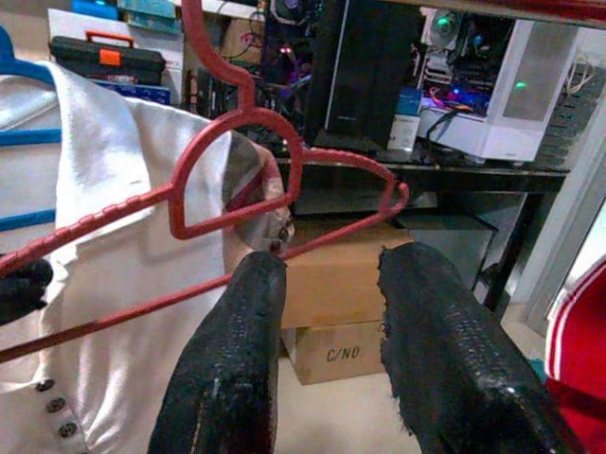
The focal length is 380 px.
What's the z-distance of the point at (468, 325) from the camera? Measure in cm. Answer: Somewhere near 6.6 cm.
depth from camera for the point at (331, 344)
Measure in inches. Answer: The point at (331, 344) sits about 43.3 in away.
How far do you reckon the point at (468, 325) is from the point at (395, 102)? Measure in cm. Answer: About 86.1 cm.
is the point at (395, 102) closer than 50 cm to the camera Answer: no
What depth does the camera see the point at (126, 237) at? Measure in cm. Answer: About 25.7 cm.
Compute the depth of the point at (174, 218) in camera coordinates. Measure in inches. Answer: Approximately 7.8 in.
